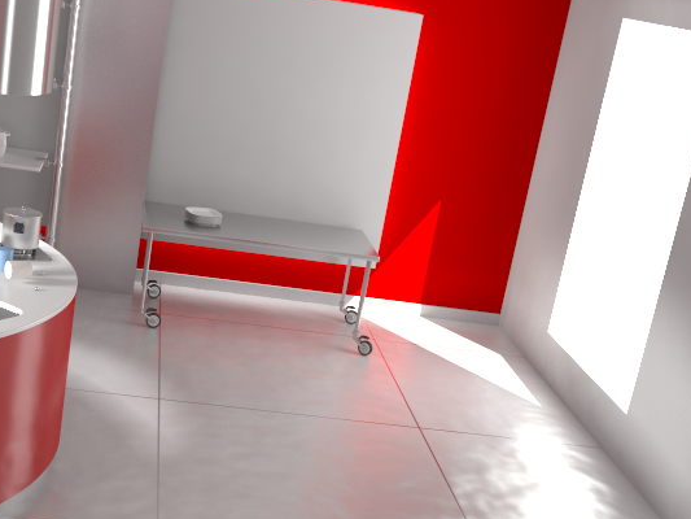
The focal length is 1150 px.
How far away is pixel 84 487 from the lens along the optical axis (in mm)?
5184

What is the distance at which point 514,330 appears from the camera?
28.1 ft

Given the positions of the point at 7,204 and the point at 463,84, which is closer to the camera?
the point at 7,204

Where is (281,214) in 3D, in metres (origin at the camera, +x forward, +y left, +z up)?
(8.11, 0.45, 0.31)

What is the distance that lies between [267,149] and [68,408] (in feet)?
8.80

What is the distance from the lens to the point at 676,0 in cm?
668

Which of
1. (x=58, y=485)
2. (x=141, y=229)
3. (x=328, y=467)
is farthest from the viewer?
(x=141, y=229)

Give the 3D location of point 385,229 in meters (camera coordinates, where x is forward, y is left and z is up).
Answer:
(8.58, -0.29, 0.22)

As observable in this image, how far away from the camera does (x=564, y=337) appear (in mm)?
7830

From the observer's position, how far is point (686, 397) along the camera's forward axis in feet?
19.5

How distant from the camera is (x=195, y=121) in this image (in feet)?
25.7

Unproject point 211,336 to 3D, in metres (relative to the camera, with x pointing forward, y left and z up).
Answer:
(7.49, 0.88, -0.51)

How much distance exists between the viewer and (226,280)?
8.48m

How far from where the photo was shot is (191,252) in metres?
8.40

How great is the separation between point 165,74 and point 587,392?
3445 millimetres

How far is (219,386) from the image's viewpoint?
21.9ft

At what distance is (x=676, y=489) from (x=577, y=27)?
3.55 metres

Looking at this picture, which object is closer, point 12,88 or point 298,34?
point 12,88

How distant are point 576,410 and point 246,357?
6.84ft

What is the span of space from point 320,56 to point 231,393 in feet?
8.34

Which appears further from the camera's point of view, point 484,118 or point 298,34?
point 484,118

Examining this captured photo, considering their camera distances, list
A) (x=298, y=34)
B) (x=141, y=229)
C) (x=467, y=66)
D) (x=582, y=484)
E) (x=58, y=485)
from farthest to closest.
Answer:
1. (x=467, y=66)
2. (x=298, y=34)
3. (x=141, y=229)
4. (x=582, y=484)
5. (x=58, y=485)

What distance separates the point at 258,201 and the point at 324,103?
823 mm
